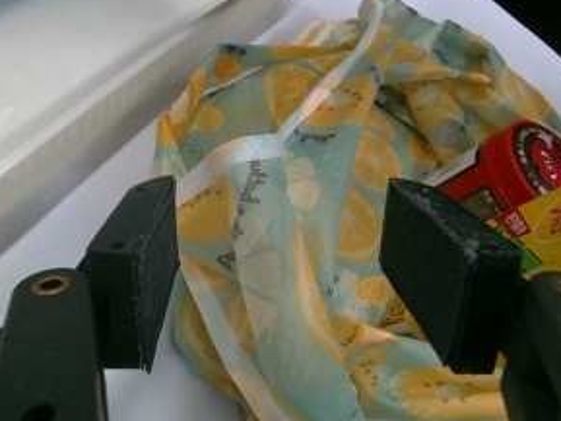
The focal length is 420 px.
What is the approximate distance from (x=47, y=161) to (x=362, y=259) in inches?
6.55

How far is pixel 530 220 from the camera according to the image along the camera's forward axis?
19.9cm

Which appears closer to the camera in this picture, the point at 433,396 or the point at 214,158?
the point at 214,158

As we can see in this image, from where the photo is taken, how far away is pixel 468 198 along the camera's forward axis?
237mm

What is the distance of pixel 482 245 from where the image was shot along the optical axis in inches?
2.98

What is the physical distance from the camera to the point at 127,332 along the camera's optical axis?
7.1cm

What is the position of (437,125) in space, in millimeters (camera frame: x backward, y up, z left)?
(-298, 58, -106)

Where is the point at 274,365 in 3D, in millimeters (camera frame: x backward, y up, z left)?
(-117, -43, 2)

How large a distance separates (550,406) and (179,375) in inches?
5.46

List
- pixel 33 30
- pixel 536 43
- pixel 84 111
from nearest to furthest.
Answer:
1. pixel 84 111
2. pixel 33 30
3. pixel 536 43

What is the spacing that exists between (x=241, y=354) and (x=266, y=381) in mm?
13

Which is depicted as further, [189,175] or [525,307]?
[189,175]

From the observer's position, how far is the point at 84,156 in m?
0.190

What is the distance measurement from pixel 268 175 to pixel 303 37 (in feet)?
0.551

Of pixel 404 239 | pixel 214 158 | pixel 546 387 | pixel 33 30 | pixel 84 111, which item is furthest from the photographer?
pixel 33 30

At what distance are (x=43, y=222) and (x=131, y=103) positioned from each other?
7.0 cm

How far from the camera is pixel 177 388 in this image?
0.170 m

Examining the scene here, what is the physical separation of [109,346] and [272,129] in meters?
0.131

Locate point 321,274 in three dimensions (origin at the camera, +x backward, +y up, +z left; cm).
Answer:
(-13.0, -1.9, -1.2)

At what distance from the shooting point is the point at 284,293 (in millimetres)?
117

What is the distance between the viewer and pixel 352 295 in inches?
8.98

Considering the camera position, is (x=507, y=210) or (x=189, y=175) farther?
(x=507, y=210)

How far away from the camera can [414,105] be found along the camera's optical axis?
30.0 centimetres
